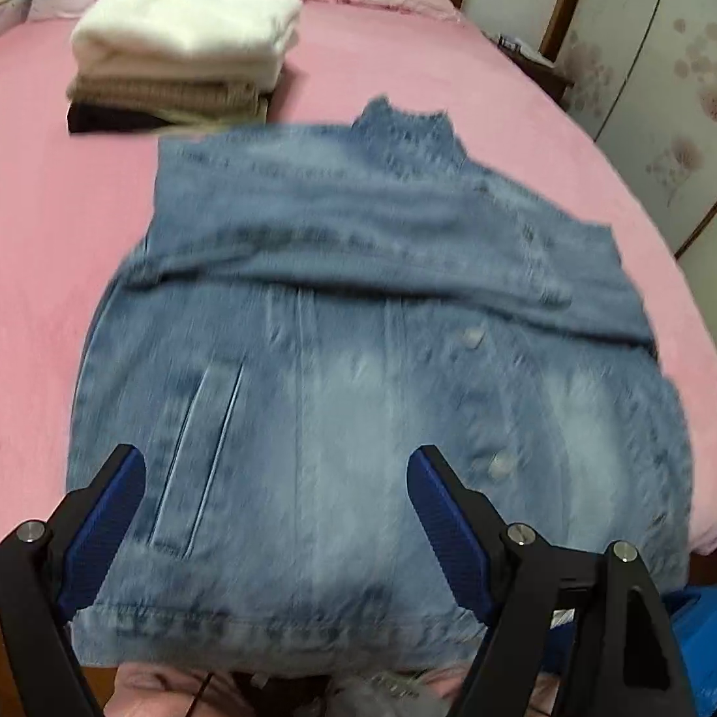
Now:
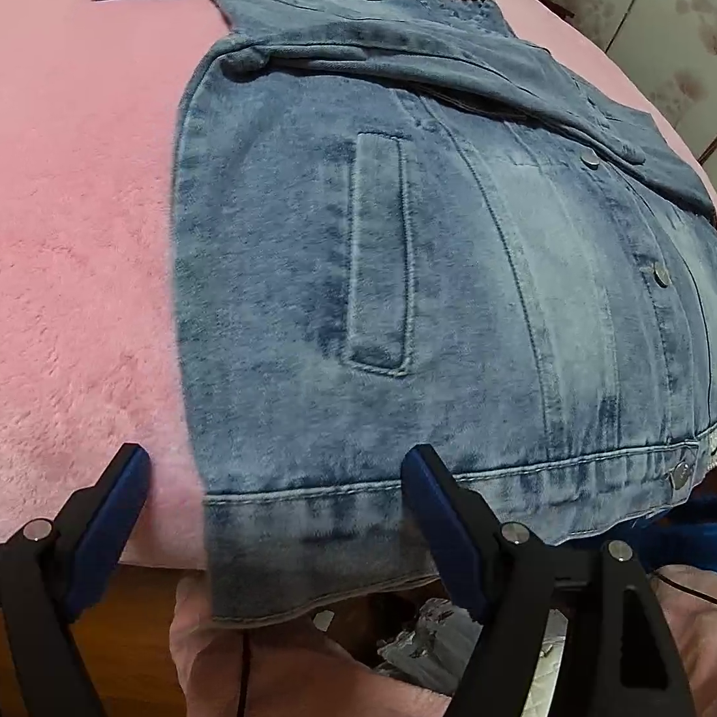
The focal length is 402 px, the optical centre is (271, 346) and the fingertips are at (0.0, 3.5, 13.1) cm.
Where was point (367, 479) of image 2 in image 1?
[155, 610]
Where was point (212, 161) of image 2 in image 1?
[95, 398]
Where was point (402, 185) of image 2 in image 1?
[226, 417]
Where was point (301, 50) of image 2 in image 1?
[190, 263]
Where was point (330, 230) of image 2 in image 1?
[157, 462]
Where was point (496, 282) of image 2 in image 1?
[275, 500]
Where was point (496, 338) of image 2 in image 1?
[259, 541]
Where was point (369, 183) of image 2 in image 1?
[199, 417]
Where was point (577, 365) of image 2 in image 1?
[340, 563]
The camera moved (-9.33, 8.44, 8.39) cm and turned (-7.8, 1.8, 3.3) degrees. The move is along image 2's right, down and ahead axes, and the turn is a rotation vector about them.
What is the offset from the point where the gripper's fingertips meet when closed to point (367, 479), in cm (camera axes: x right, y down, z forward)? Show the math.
Same point in image 1: (155, 610)
Lens distortion: too large to triangulate
Depth ≈ 11.6 cm
Right of the camera ≈ 2.9 cm
Down from the camera ≈ 4.1 cm
From the fingertips = (right, down, depth) − fingertips = (2.9, 4.1, 11.6) − (0.0, 3.5, 13.1) = (2.9, 0.6, -1.5) cm
Would closing now pinch that exact spot? maybe
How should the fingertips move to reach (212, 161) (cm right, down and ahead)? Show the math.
Same point in image 1: (95, 398)
Lens distortion: too large to triangulate
Depth ≈ 15.7 cm
Right of the camera ≈ -2.5 cm
Down from the camera ≈ -7.9 cm
From the fingertips = (right, down, depth) − fingertips = (-2.5, -7.9, 15.7) − (0.0, 3.5, 13.1) = (-2.5, -11.4, 2.6) cm
Would closing now pinch that exact spot? no
